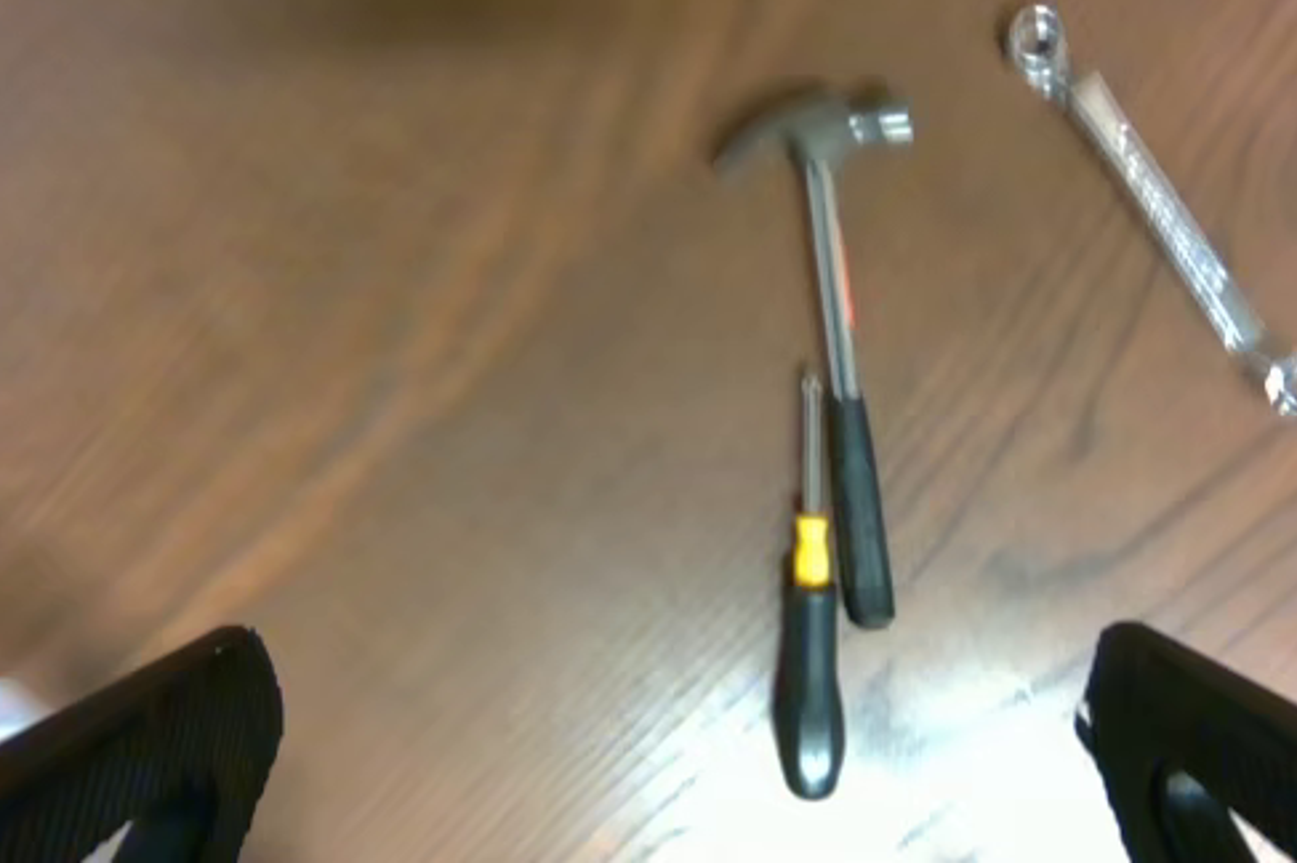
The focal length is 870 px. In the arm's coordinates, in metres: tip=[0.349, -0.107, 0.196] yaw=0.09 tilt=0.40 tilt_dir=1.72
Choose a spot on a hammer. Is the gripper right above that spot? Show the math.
Hammer: at (824, 126)
Spot straight below the gripper: (684, 465)
Error right in the image ≈ 0.047 m
Error up in the image ≈ 0.116 m
Image right, in the arm's axes = (cos(yaw), sin(yaw)) = (cos(0.09), sin(0.09)) = (0.996, 0.090)
Image up, in the arm's axes = (-sin(yaw), cos(yaw)) = (-0.090, 0.996)
Move = error right · image right + error up · image up = 0.047 · (0.996, 0.090) + 0.116 · (-0.090, 0.996) = (0.036, 0.120) m
Goal = tip + move = (0.349, -0.107) + (0.036, 0.120) = (0.385, 0.013) m
Length of the move = √(0.036² + 0.120²) = 0.125 m
Lined up (within 0.02 m)? 0.125 ≥ 0.02, so no
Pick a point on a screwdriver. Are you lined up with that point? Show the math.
Screwdriver: at (808, 685)
Spot straight below the gripper: (684, 465)
Error right in the image ≈ 0.044 m
Error up in the image ≈ -0.074 m
Image right, in the arm's axes = (cos(yaw), sin(yaw)) = (cos(0.09), sin(0.09)) = (0.996, 0.090)
Image up, in the arm's axes = (-sin(yaw), cos(yaw)) = (-0.090, 0.996)
Move = error right · image right + error up · image up = 0.044 · (0.996, 0.090) + (-0.074) · (-0.090, 0.996) = (0.050, -0.070) m
Goal = tip + move = (0.349, -0.107) + (0.050, -0.070) = (0.399, -0.177) m
Length of the move = √(0.050² + (-0.070)²) = 0.086 m
Lined up (within 0.02 m)? 0.086 ≥ 0.02, so no
